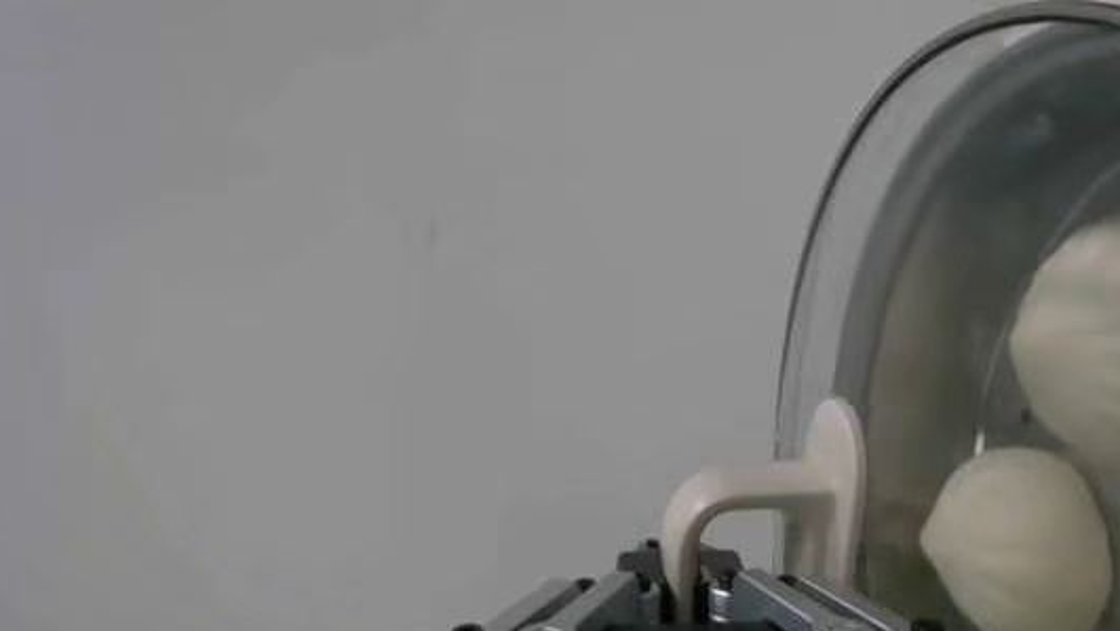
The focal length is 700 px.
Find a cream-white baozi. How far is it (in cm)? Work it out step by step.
Position in the image: (1015, 530)
Opposite edges: (952, 594), (1097, 509)
Size in the image = sqrt((1097 - 952)^2 + (594 - 509)^2) = 168 px
Physical size ≈ 6.0 cm
Depth = focal length * physical size / size in the image = 700 * 6.0 / 168 = 25.0 cm
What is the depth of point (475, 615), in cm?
50.7
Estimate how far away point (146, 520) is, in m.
0.50
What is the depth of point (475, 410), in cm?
49.4
